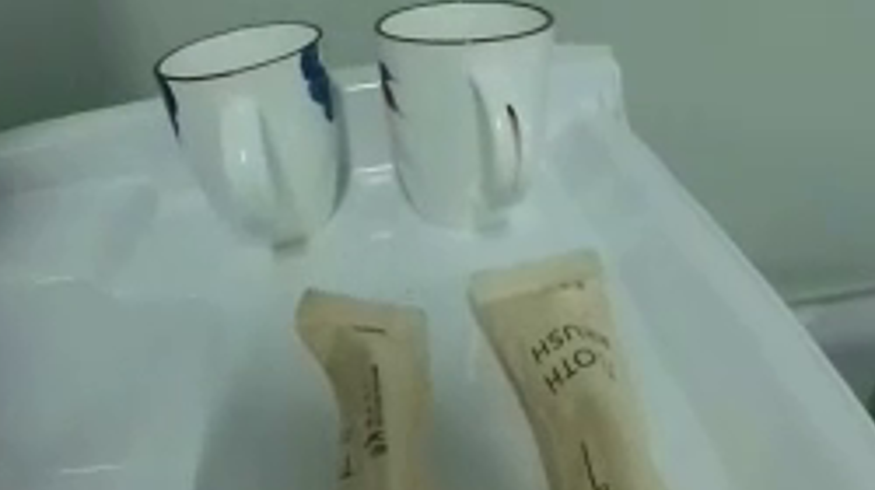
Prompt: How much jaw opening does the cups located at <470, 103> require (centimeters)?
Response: ~6.2 centimeters

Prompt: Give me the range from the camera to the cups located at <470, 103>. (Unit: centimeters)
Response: ~20.2 centimeters

